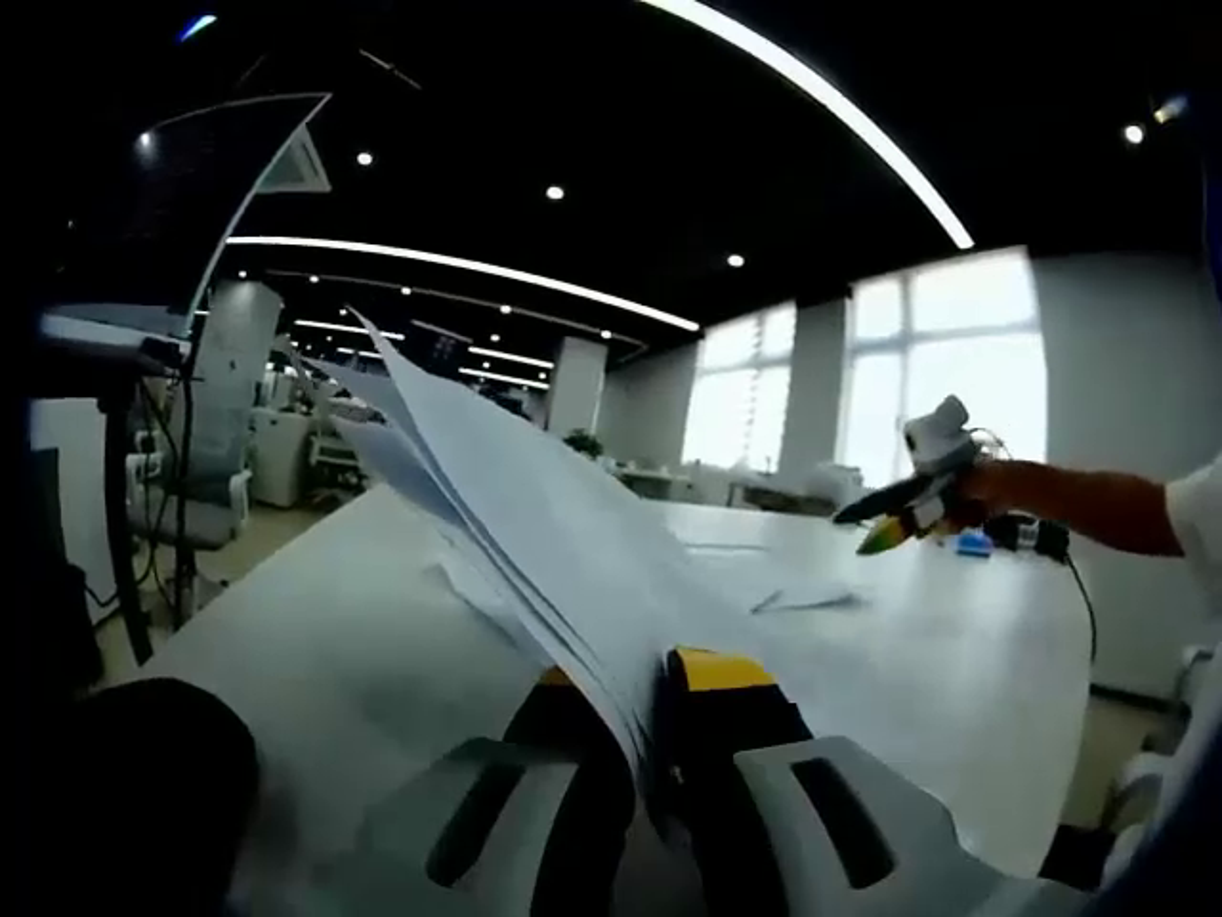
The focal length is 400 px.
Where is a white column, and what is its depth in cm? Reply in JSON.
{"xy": [579, 371], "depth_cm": 587.1}
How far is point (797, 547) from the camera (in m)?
0.74
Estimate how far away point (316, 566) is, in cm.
21.6
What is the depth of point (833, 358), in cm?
311.9
